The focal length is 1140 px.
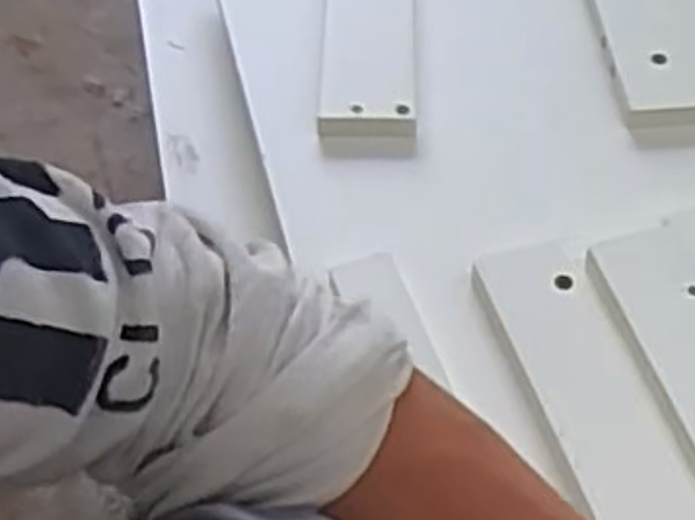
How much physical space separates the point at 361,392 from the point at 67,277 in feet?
0.38

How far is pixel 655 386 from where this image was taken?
67.3 cm

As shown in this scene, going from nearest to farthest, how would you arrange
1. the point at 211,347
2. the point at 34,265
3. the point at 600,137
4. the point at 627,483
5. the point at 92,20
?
the point at 34,265 < the point at 211,347 < the point at 627,483 < the point at 600,137 < the point at 92,20

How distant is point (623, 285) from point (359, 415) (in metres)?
0.33

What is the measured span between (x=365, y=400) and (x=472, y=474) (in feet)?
0.18

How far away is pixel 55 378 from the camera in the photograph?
0.36 m

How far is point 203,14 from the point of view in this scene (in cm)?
92.1

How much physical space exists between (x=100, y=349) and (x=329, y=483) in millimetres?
104

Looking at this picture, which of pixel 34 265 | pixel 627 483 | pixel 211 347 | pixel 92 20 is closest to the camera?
pixel 34 265

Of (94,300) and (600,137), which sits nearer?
(94,300)

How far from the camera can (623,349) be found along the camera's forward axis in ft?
2.26

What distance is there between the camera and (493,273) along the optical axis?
712 mm

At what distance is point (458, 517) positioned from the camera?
1.446 ft

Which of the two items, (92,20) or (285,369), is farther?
(92,20)

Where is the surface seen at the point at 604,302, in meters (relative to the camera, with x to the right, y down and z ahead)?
(0.158, 0.026, 0.702)

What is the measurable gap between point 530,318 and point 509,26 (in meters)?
0.27

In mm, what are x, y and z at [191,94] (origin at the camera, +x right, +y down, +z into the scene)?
(-125, -133, 915)

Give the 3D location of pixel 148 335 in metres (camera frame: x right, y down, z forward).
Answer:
(-0.066, 0.025, 0.384)

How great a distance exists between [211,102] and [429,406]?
505 mm

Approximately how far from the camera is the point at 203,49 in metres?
0.92

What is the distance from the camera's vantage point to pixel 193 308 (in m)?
0.40

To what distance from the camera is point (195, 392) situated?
0.41 metres

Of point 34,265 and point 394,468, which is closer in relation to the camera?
point 34,265
